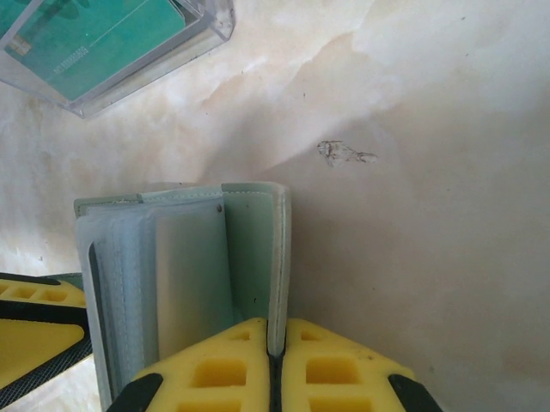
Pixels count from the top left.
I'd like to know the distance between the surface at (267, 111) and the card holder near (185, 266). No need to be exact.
0.05 m

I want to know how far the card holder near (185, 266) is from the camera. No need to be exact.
0.10 m

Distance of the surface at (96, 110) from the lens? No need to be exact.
0.16 m

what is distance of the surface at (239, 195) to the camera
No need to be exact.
0.11 m

